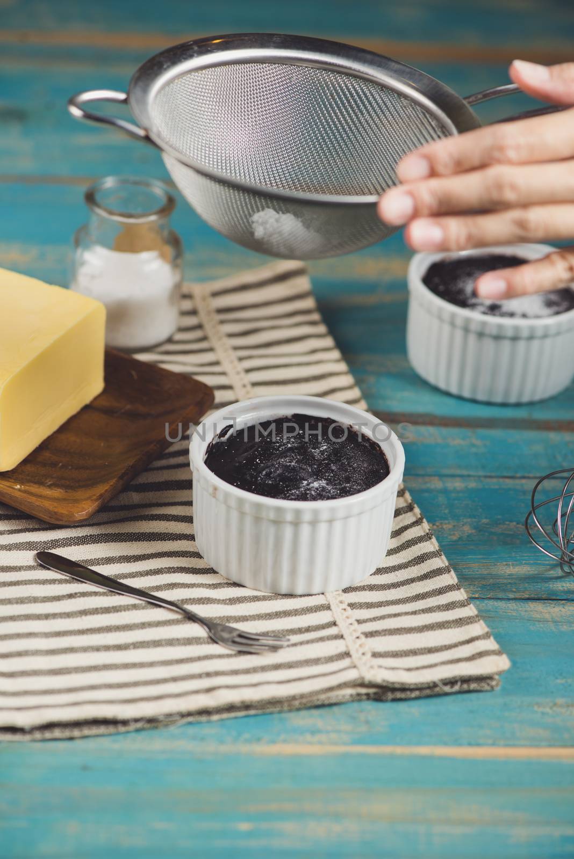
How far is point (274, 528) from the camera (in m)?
0.874
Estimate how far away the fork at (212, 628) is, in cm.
86.8
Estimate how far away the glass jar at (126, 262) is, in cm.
103.7
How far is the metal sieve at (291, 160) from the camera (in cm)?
91.9
